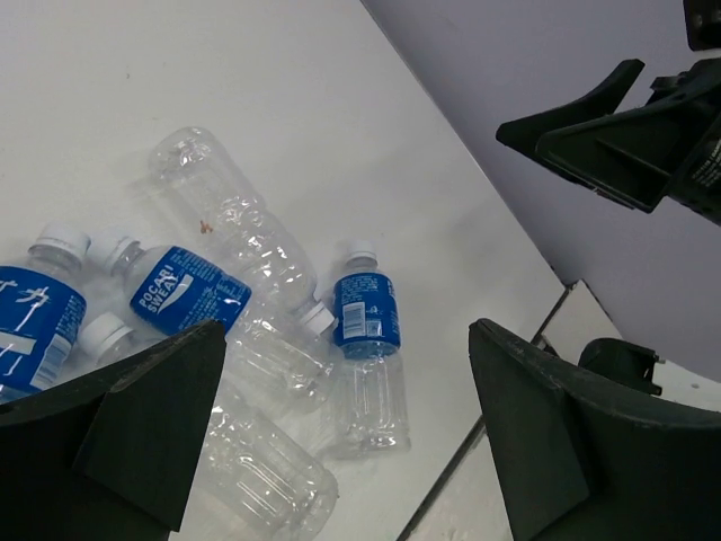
> With y measured downward from the top of the image, whose center has the higher y number, the cap located at (x=61, y=236) or the blue-labelled bottle located at (x=368, y=408)?
(A) the cap
(B) the blue-labelled bottle
(B) the blue-labelled bottle
> If the blue-labelled bottle located at (x=368, y=408) were knocked directly away from the cap located at (x=61, y=236), would it slide toward the left or right edge of the picture?
(A) left
(B) right
(B) right
> To pass between the blue-labelled bottle located at (x=368, y=408) and the cap located at (x=61, y=236) without going around either, which side of the blue-labelled bottle located at (x=368, y=408) should the fingers skim past, left or right?
(A) right
(B) left
(B) left
